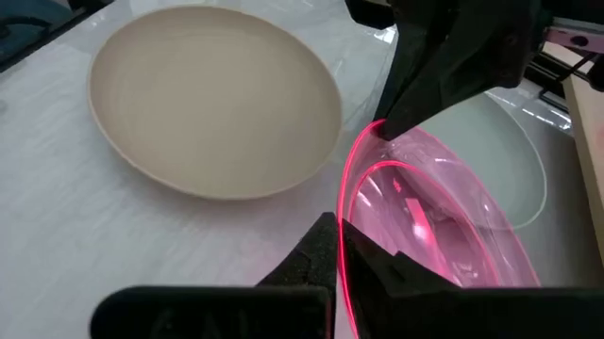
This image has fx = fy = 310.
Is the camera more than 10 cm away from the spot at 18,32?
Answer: Yes.
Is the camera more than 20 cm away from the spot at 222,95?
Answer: Yes.
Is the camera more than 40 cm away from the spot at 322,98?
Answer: No.
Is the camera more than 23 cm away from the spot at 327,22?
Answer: Yes.
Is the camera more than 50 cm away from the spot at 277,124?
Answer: No.
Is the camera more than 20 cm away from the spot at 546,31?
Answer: No.
